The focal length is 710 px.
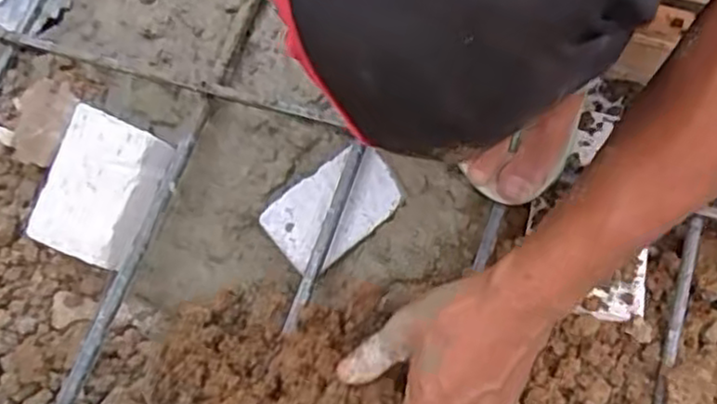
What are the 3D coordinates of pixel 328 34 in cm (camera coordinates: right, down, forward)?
(-0.8, -5.0, 22.0)

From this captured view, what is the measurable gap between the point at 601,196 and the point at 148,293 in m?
0.43

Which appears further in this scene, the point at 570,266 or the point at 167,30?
the point at 167,30

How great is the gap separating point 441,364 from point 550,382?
141 mm

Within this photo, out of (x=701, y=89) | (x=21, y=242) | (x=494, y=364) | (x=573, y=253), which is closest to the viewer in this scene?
(x=701, y=89)

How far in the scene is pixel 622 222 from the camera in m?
0.35

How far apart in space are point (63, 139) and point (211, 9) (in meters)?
0.17

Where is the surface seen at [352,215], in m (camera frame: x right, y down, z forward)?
(-0.003, 0.012, 0.592)

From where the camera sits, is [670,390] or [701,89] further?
[670,390]

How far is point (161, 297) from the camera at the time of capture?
63.1 centimetres

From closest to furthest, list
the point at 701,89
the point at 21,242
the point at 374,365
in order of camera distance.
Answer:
the point at 701,89 < the point at 374,365 < the point at 21,242

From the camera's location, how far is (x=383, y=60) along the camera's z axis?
0.702ft

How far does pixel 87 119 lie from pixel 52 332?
0.18 meters

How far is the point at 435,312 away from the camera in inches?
15.65

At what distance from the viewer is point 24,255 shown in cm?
66.0

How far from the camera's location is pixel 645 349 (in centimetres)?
51.2

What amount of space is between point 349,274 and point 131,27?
319 millimetres

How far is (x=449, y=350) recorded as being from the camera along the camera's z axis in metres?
0.40

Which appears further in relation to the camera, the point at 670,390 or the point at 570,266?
the point at 670,390

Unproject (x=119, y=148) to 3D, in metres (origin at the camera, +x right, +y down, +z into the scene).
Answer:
(-0.199, -0.044, 0.626)

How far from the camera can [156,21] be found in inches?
27.05

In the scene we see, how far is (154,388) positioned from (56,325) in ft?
0.37

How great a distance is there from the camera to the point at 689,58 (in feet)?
1.07
